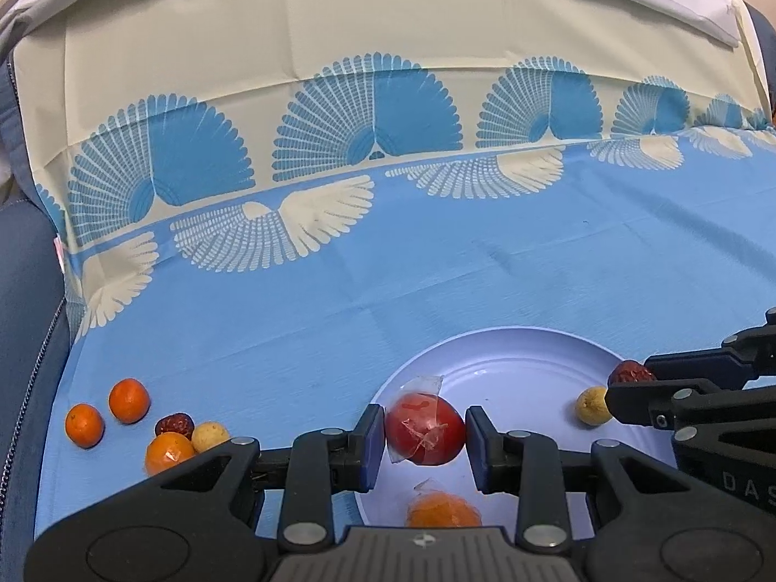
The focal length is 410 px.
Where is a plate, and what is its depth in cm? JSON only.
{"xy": [526, 376], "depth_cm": 29.1}
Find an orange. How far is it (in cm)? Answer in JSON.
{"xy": [129, 398], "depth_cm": 26.5}
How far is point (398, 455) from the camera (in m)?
0.150
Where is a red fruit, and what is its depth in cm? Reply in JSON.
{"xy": [425, 430], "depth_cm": 14.6}
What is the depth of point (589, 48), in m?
0.578
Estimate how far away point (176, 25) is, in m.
0.343
